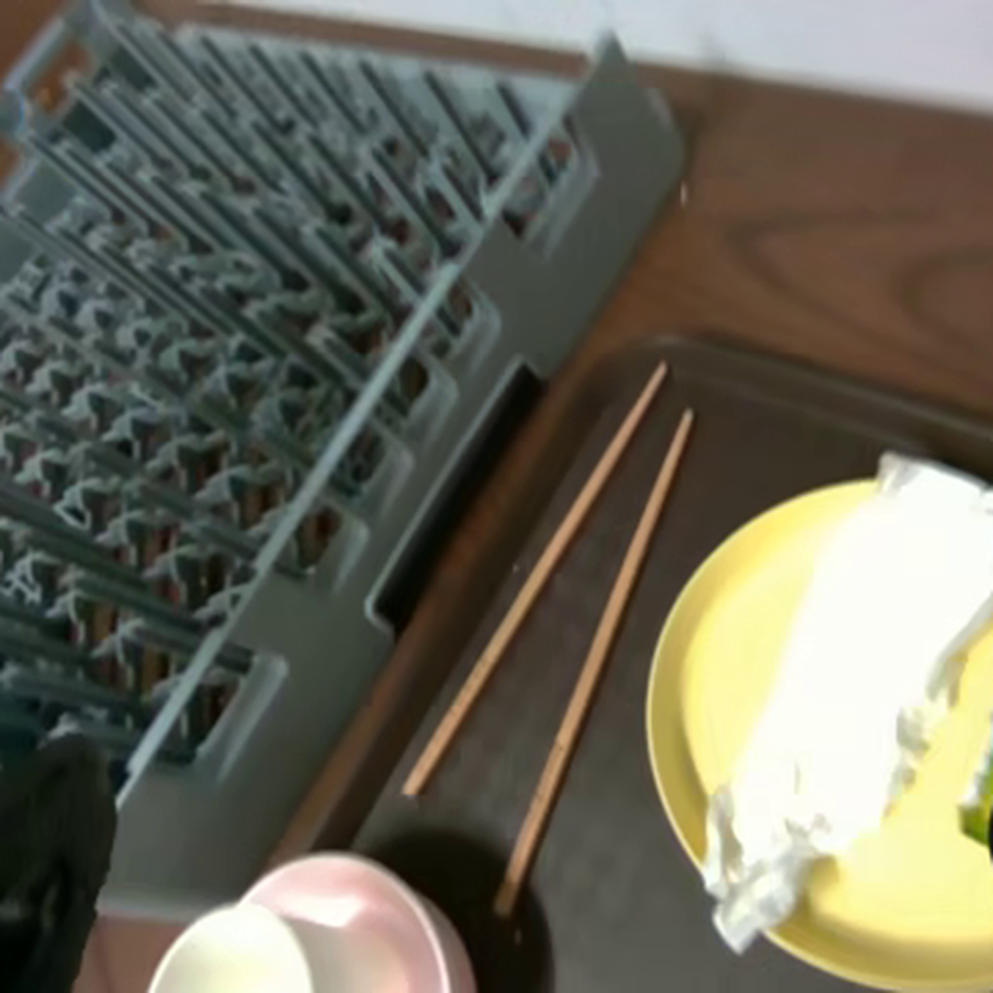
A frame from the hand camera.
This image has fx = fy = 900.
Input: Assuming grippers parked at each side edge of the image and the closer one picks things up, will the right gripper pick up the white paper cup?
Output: No
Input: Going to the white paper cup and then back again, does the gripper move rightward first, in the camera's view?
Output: No
